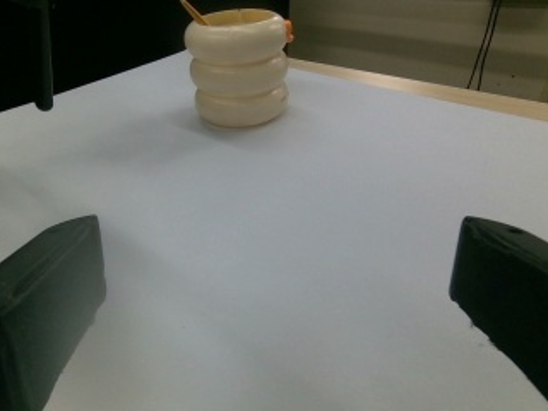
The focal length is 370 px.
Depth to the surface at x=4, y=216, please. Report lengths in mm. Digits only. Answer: 281
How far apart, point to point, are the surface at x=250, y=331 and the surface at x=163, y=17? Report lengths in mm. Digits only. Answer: 951
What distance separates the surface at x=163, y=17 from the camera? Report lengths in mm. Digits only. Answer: 925
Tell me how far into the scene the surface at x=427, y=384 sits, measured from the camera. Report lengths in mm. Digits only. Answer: 172
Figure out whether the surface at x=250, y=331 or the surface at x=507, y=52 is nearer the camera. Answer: surface at x=250, y=331
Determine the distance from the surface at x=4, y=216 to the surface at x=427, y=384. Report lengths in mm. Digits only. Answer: 313
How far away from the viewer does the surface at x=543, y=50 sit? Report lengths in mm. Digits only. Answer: 1226
